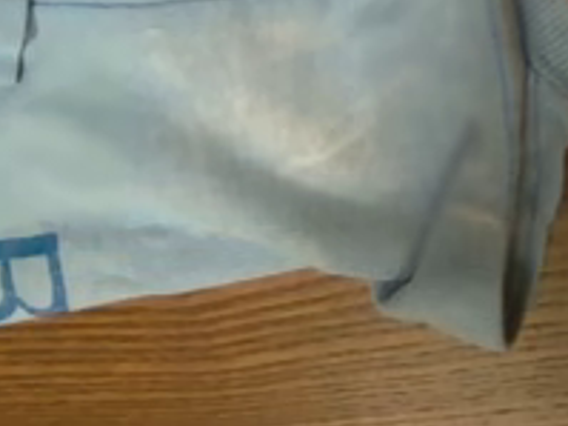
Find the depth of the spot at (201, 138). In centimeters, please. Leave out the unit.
23.8
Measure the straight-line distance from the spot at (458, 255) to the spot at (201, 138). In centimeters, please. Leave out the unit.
7.1
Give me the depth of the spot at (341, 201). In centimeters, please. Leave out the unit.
22.6
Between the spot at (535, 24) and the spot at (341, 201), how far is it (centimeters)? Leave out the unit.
6.2
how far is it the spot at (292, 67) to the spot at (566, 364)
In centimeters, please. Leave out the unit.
9.9
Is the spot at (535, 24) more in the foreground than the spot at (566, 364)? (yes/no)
Yes.
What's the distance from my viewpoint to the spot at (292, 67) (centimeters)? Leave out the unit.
22.4
